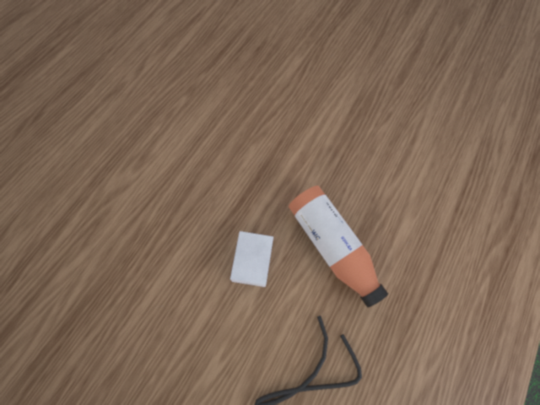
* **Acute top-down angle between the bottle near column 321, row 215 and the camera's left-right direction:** 57 deg
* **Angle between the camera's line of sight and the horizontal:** 70 deg
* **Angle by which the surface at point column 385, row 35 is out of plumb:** 90 deg
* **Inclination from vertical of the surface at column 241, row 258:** 90 deg
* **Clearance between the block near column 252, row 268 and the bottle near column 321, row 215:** 1.6 inches
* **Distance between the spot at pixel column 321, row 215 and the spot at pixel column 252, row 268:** 4.1 inches
